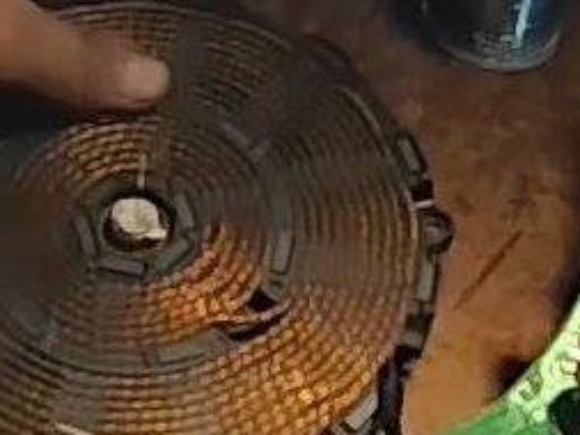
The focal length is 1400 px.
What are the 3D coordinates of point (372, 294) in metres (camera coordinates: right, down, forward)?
(0.025, 0.023, 0.420)

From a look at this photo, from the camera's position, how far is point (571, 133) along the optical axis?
50.0 centimetres

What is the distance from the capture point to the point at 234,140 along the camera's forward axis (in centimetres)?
44.5

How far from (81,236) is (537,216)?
156 mm

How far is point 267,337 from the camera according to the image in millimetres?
412

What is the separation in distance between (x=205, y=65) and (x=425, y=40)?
103 millimetres

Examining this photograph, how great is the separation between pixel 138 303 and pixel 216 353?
28mm

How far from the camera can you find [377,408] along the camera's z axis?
399mm

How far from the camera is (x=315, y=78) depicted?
460 millimetres

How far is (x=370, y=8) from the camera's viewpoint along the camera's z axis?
53.6 centimetres

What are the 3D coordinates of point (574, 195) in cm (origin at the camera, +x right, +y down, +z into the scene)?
(9.8, -0.8, 48.2)

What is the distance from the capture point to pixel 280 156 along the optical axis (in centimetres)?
44.3

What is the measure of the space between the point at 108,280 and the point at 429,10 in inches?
7.36

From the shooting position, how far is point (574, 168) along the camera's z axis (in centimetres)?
48.9

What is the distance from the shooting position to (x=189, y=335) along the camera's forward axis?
0.410m

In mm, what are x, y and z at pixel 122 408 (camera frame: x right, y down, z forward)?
(-47, 54, 397)

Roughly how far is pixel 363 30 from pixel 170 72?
3.92 inches
